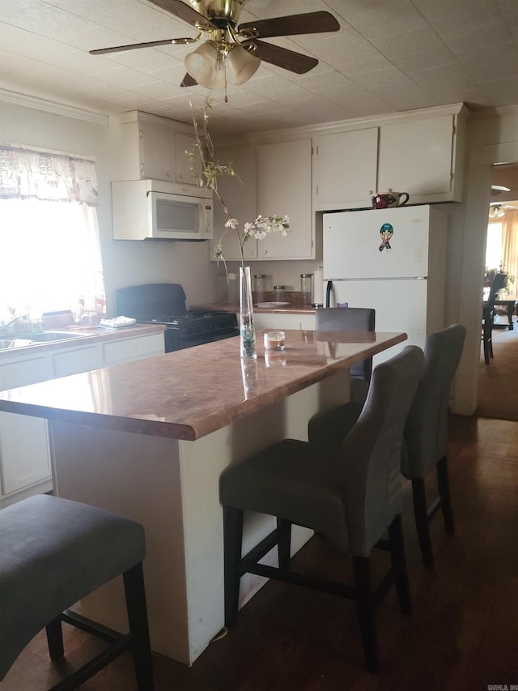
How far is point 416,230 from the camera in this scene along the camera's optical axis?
12.2 feet

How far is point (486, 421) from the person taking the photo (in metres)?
4.21

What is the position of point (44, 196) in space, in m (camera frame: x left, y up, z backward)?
(1.38, 0.96, -3.47)

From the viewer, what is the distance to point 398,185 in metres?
4.05

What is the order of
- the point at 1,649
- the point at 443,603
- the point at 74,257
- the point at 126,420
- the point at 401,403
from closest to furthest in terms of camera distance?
the point at 1,649, the point at 126,420, the point at 401,403, the point at 443,603, the point at 74,257

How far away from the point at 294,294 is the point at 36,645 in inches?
141

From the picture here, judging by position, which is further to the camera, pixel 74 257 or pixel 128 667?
pixel 74 257

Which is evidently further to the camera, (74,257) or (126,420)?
(74,257)

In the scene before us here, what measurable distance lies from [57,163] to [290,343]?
2162mm

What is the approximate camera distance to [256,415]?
80.6 inches

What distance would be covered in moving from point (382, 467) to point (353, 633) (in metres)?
0.63

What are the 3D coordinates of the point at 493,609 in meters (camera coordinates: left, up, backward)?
(-0.84, -0.95, -1.95)

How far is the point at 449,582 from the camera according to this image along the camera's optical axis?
2.11 m

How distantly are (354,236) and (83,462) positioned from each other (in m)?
2.80

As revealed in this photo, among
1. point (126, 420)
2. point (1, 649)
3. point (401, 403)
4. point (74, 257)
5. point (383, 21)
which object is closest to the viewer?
point (1, 649)

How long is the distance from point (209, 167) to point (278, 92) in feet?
5.53

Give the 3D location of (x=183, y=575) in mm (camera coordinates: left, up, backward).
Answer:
(233, -708, -1669)

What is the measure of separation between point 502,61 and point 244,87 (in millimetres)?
1452

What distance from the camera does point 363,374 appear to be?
10.9 ft

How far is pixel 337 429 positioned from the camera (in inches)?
94.0

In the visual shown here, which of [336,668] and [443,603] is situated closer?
[336,668]

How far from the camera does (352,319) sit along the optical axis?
3420mm

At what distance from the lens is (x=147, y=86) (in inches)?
129
